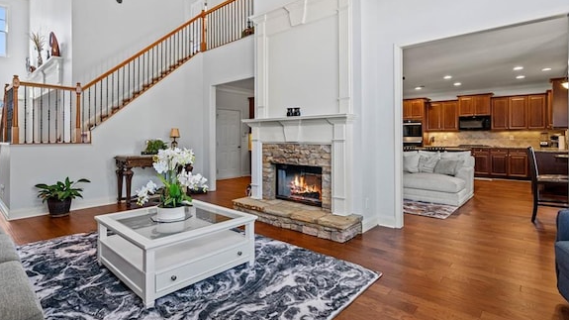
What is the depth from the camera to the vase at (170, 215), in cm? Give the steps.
Edge pixels: (155, 214), (186, 213)
Actual size across the line of sight ≈ 27.0 cm
Size in pixels = sqrt((186 - 155)^2 + (214 - 213)^2) = 31 px
Focal length ≈ 310 px
Depth = focal length * actual size / size in pixels = 310 * 27.0 / 31 = 270.0 cm
